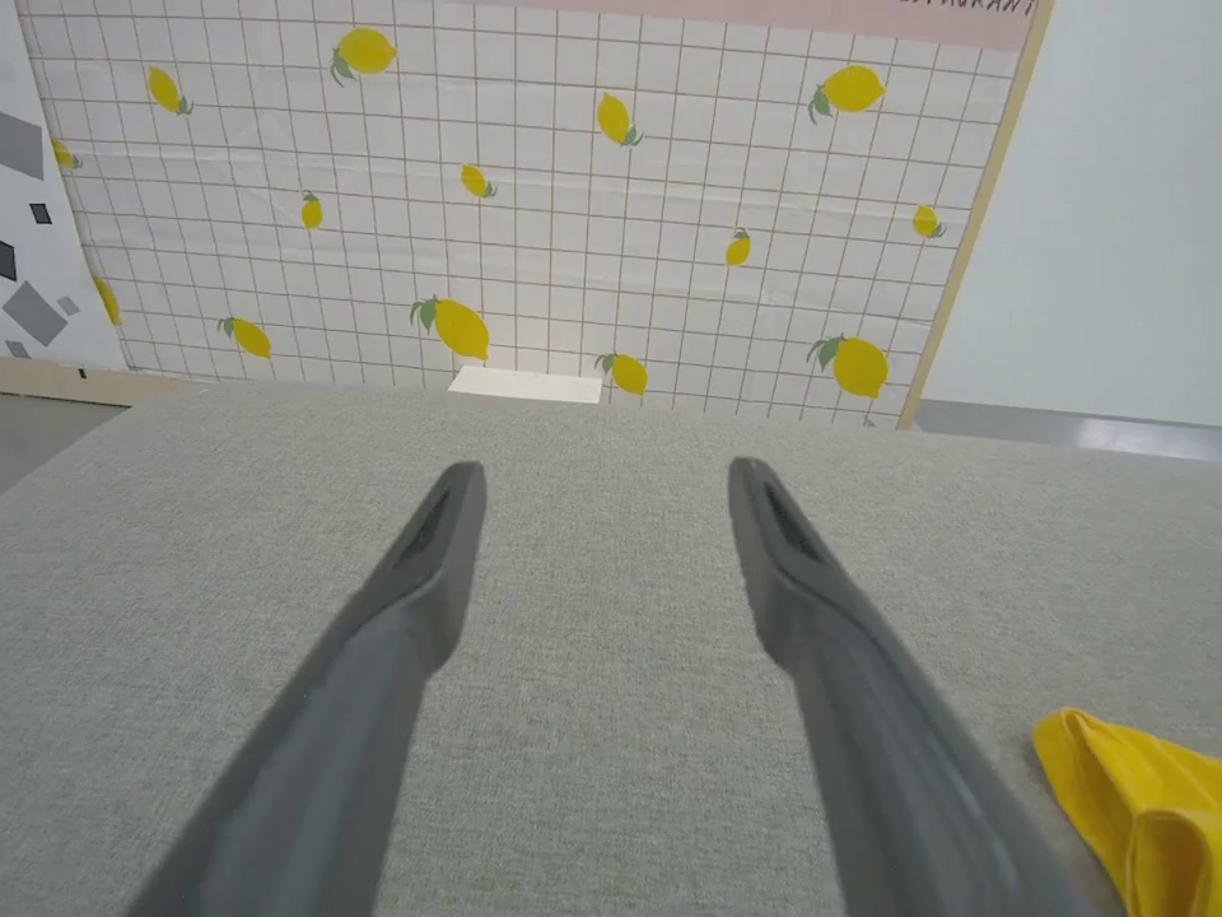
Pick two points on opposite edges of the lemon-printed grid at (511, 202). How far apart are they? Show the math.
Physical size ≈ 122.7 cm
Endpoints: (70, 170), (959, 236)
Apparent size = √((959 − 70)² + (236 − 170)²) = 891 px
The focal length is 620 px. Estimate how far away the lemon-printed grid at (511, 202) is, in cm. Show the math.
Depth = focal length × physical size / apparent size = 620 × 122.7 / 891 = 85.4 cm
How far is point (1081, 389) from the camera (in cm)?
106.9
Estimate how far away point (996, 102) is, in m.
0.721
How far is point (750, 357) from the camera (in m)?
0.912
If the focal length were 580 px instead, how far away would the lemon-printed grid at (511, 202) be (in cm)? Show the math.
Depth = focal length × physical size / apparent size = 580 × 122.7 / 891 = 79.9 cm
